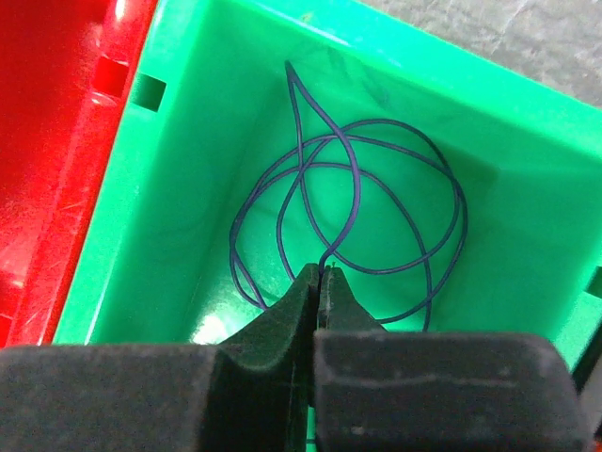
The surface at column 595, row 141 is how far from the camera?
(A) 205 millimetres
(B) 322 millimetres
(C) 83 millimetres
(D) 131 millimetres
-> C
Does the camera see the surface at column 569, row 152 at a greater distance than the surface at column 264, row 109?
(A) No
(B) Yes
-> A
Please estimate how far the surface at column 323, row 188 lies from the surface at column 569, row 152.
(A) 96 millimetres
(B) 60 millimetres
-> A
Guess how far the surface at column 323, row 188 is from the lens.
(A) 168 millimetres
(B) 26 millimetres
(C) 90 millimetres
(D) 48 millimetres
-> A
